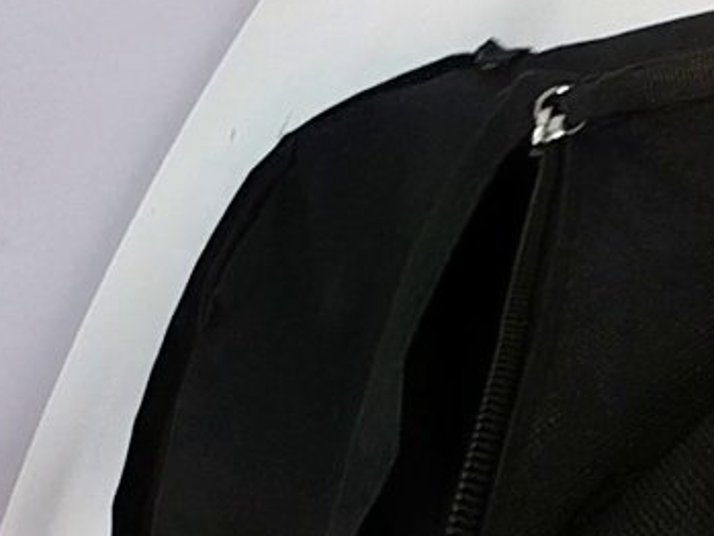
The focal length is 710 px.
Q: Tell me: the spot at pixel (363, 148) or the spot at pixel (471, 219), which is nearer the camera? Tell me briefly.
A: Closer: the spot at pixel (471, 219)
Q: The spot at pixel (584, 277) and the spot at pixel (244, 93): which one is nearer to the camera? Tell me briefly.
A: The spot at pixel (584, 277) sits closer.
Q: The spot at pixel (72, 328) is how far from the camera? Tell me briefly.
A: I'd say 620 mm.
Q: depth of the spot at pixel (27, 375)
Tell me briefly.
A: Roughly 592 mm from the viewpoint.
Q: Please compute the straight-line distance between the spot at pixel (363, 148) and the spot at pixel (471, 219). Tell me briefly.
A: Close to 82 mm.
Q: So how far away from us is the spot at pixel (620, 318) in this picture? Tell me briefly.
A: The camera is 161 mm from the spot at pixel (620, 318).
